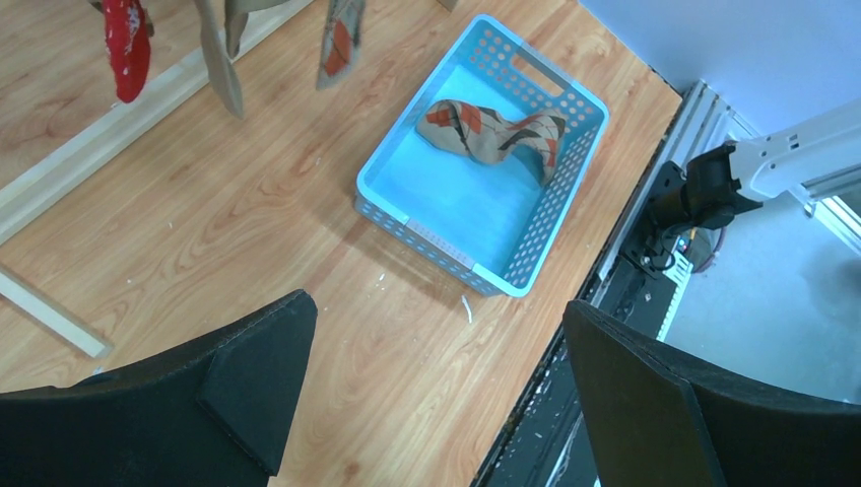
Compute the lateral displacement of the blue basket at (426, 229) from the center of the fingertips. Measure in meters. Left: 0.014 metres.
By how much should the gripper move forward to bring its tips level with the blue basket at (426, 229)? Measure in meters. 0.211 metres.
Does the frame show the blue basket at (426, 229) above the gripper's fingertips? Yes.
